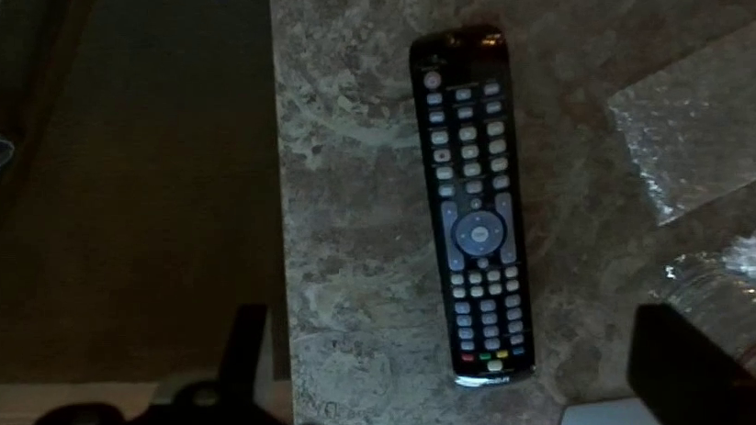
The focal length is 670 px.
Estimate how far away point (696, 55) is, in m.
0.345
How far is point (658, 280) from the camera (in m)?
0.400
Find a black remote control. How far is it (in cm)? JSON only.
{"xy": [460, 77], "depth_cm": 32.1}
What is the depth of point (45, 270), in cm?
103.0
